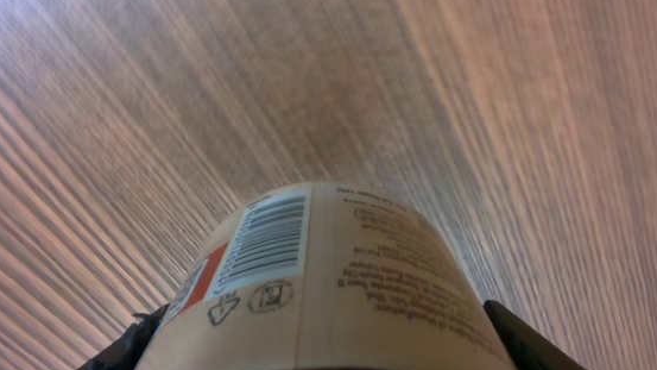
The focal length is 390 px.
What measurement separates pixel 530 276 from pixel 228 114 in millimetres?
142

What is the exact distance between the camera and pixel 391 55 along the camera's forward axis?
12.7 cm

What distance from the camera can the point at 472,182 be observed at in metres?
0.146

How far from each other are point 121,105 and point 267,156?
0.166 feet

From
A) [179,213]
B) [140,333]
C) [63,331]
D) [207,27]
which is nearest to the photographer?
[140,333]

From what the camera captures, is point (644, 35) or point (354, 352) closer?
point (354, 352)

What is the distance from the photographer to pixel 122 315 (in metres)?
0.165

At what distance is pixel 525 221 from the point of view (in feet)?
0.506

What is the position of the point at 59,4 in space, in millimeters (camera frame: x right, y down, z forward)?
(-80, -54, 117)

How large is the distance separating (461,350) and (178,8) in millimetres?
119

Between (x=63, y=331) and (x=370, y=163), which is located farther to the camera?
(x=63, y=331)

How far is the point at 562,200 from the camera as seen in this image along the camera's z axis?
0.151m

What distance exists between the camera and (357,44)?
0.410 ft

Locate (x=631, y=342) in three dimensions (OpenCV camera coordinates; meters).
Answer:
(0.151, 0.078, 0.185)

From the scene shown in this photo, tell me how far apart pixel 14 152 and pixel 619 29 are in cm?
21.0

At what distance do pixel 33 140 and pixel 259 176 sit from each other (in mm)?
76

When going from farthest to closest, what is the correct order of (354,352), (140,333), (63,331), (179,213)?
(63,331) → (179,213) → (140,333) → (354,352)

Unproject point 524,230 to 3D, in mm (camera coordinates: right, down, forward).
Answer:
(81, 19, 156)

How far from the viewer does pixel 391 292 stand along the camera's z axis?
0.212 feet

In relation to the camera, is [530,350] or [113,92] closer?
[530,350]

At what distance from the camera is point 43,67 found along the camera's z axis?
0.407 feet

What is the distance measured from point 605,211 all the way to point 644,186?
0.057 ft

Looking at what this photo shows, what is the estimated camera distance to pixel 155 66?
0.125 m
